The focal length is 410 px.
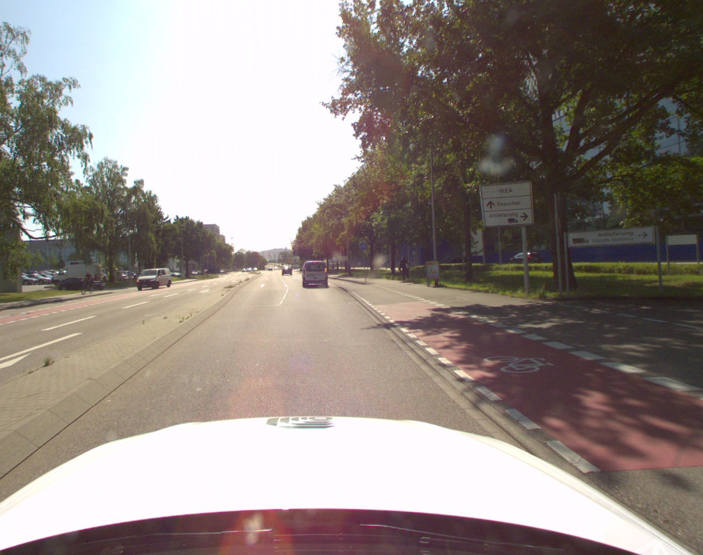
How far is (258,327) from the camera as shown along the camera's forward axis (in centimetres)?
957

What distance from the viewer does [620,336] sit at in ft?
24.0

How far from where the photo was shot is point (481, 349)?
699 cm

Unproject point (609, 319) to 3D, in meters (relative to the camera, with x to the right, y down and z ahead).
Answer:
(5.02, 0.80, 8.93)

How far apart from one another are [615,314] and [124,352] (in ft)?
31.5

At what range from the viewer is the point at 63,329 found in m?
10.5

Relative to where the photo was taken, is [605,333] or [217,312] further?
[217,312]

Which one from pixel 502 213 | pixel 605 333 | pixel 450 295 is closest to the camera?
pixel 605 333

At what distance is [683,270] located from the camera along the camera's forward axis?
22.8 m

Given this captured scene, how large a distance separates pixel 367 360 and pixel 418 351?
40.9 inches

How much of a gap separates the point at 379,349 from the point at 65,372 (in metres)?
4.92

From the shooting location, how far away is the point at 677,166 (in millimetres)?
18735

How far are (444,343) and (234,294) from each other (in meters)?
15.5

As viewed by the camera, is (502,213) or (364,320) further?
(502,213)

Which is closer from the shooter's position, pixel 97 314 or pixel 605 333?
pixel 605 333

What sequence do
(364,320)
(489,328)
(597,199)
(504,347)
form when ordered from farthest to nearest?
(597,199) > (364,320) > (489,328) > (504,347)

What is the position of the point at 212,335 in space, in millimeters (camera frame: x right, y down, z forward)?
(-3078, 1256, 8622)

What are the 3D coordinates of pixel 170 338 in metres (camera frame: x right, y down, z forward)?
(-3.62, 1.21, 7.67)

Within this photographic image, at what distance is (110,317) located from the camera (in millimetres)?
12663

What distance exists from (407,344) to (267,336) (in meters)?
2.85

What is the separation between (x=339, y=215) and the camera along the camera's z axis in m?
50.2

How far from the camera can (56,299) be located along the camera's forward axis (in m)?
25.4

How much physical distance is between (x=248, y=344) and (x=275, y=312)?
530 cm
